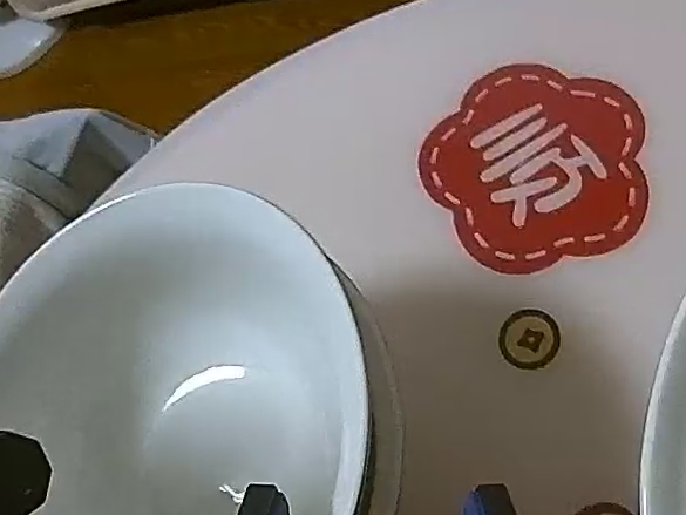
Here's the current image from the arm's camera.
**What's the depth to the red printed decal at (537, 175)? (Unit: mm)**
207

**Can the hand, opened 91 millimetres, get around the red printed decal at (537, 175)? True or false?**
true

